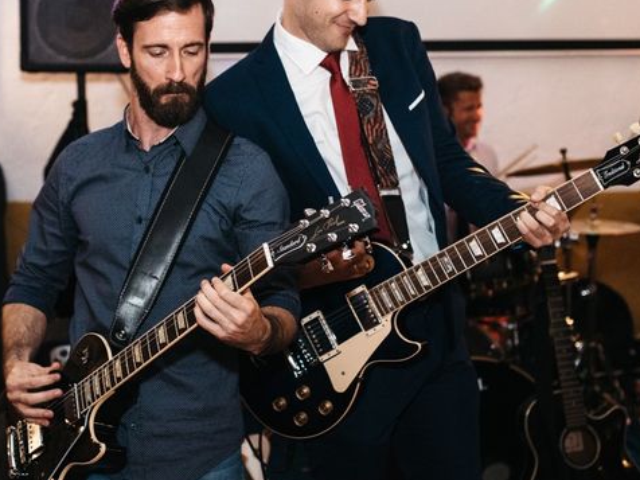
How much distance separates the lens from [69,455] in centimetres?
216

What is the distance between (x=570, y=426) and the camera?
3447 millimetres

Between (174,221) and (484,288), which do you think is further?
(484,288)

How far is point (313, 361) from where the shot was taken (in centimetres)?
253

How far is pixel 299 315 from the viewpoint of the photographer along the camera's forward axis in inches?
86.9

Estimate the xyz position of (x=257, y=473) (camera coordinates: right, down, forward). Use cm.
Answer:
(-21, 79, 355)

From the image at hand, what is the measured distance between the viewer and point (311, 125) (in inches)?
103

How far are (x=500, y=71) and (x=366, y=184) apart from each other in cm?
287

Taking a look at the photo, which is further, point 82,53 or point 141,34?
point 82,53

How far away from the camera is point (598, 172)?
2.44 m

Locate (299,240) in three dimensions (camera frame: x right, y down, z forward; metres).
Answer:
(-0.04, 0.00, 1.96)

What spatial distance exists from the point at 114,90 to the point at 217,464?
125 inches

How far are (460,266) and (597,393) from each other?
173 centimetres

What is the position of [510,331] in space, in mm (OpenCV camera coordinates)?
(775, 372, 4293)

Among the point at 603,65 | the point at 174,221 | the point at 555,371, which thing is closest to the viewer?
the point at 174,221

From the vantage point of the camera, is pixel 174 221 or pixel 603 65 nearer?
pixel 174 221

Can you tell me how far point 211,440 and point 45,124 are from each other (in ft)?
10.4

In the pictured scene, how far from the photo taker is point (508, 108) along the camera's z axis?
17.3ft

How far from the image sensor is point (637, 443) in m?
4.66

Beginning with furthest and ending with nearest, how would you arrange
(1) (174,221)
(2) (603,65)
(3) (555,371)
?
1. (2) (603,65)
2. (3) (555,371)
3. (1) (174,221)

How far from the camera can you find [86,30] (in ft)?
13.7

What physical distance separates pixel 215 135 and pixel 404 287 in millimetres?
578

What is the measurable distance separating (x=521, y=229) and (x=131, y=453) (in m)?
1.01
